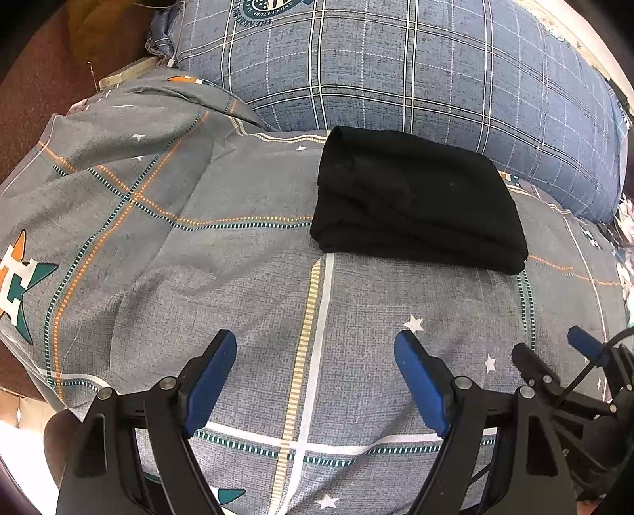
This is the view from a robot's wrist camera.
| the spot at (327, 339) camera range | 173 mm |
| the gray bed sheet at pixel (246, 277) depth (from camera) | 201 mm |
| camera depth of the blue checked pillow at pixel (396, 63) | 286 mm |
